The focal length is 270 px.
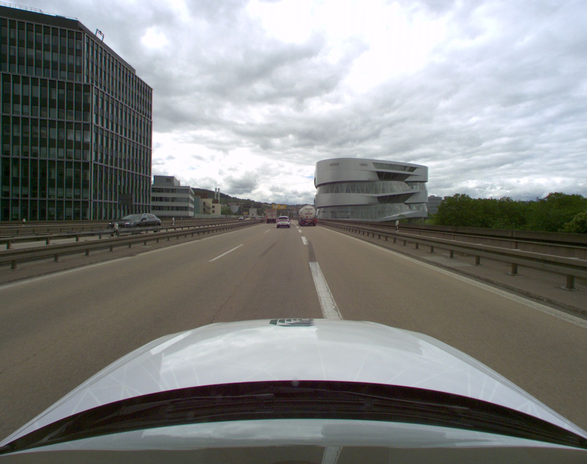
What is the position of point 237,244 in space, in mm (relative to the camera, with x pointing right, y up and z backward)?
(-3207, -694, -15337)

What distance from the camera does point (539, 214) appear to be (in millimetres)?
42921

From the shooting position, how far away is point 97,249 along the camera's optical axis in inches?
458

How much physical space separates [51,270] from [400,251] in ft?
40.1

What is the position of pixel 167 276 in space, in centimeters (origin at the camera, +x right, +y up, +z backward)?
(-335, -116, -719)

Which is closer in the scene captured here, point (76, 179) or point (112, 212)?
point (76, 179)

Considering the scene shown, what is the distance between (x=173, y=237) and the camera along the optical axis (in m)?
18.8

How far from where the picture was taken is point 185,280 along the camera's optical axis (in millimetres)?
6719

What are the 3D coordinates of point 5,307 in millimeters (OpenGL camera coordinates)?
(-5146, -1318, -4816)

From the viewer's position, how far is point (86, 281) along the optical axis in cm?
672

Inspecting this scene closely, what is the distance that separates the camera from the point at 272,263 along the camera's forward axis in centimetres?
911

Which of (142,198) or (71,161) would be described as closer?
(71,161)

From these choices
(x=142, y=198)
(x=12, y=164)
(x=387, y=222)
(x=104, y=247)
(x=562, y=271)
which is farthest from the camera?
(x=142, y=198)

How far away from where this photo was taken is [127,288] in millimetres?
6001

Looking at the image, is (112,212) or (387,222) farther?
(112,212)

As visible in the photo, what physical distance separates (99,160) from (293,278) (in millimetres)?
72571

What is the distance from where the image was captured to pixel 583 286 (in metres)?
5.58

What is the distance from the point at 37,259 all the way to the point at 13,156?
6892 centimetres

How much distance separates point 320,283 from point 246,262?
3664 millimetres

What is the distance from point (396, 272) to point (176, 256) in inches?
329

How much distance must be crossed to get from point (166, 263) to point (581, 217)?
47.7 meters

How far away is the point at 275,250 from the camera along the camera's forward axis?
1283 centimetres

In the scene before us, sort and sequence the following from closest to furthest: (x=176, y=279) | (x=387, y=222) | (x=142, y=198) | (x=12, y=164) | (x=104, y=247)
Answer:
1. (x=176, y=279)
2. (x=104, y=247)
3. (x=387, y=222)
4. (x=12, y=164)
5. (x=142, y=198)
